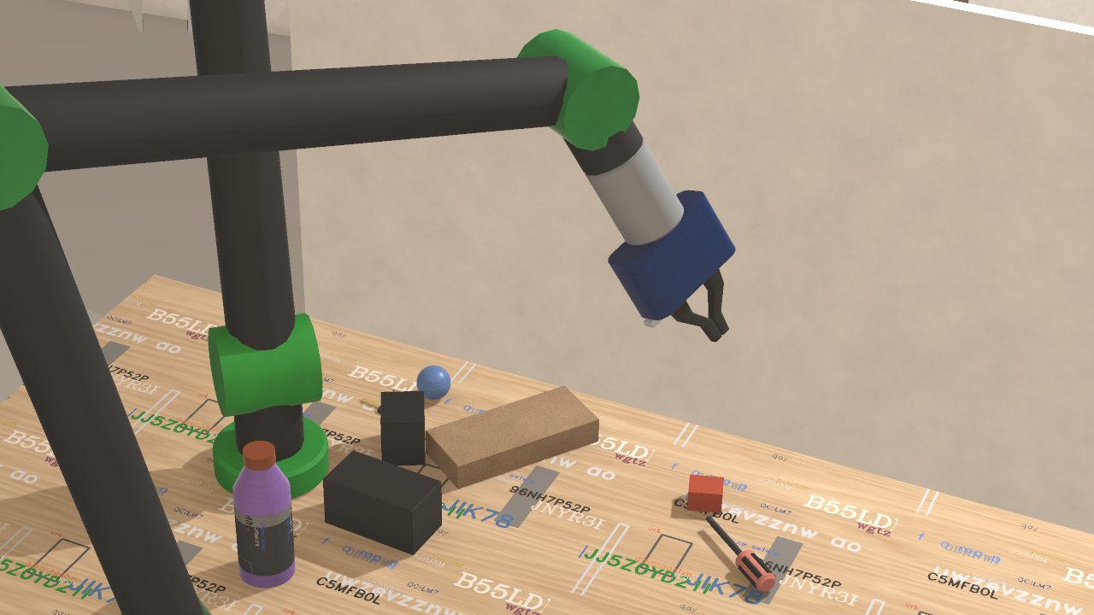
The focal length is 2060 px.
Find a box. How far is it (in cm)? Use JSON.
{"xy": [383, 502], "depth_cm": 200.8}
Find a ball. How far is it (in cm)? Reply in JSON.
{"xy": [433, 382], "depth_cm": 222.4}
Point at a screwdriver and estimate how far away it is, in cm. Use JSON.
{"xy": [747, 562], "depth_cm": 199.2}
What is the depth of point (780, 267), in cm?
250.0
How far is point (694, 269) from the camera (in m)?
1.82
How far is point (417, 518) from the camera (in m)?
2.01
